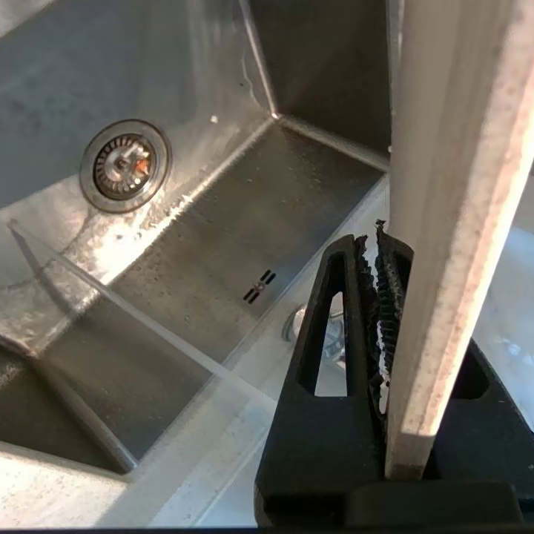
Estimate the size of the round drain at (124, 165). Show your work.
Real size ≈ 11.5 cm
Opposite edges: (97, 207), (151, 125)
Size in the image = sqrt((151 - 97)^2 + (207 - 125)^2) = 98 px
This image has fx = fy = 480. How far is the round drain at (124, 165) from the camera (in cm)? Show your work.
Distance = focal length * real size / size in the image = 480 * 11.5 / 98 = 56.3 cm
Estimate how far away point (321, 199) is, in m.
0.656
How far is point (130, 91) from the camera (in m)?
0.519
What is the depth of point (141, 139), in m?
0.560
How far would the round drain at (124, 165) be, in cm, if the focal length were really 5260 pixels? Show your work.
Distance = focal length * real size / size in the image = 5260 * 11.5 / 98 = 617.2 cm
